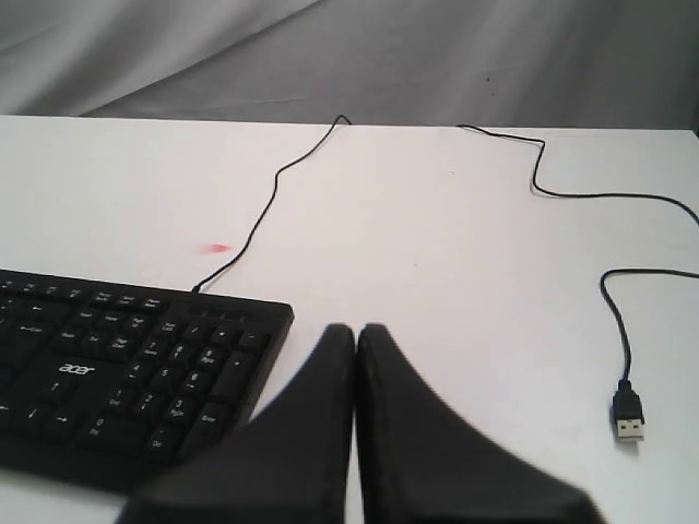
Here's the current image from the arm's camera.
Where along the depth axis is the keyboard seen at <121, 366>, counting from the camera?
12.9in.
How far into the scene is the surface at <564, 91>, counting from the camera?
46.1in.
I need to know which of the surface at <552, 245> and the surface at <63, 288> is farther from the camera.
The surface at <552, 245>.
